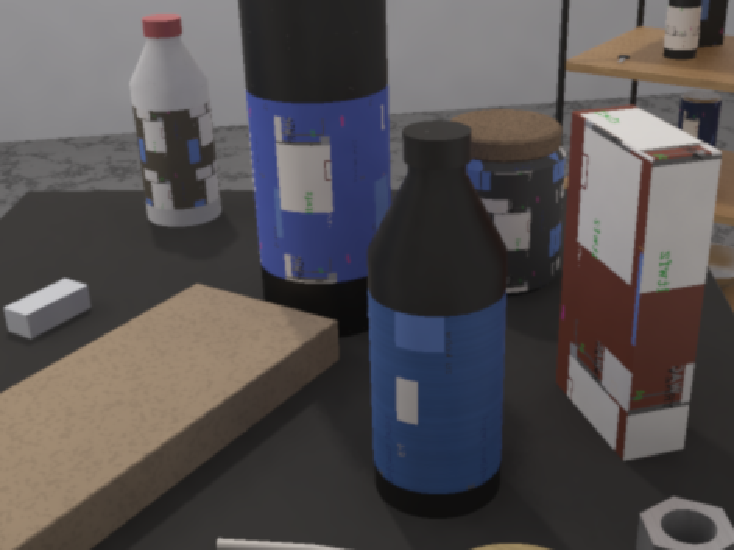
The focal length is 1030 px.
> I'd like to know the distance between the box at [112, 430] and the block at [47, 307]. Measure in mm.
192mm
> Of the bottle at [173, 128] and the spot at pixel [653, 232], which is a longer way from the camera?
The bottle at [173, 128]
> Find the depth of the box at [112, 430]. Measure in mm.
527mm
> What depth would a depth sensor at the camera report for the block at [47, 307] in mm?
691mm
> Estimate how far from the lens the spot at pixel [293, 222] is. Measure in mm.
640mm
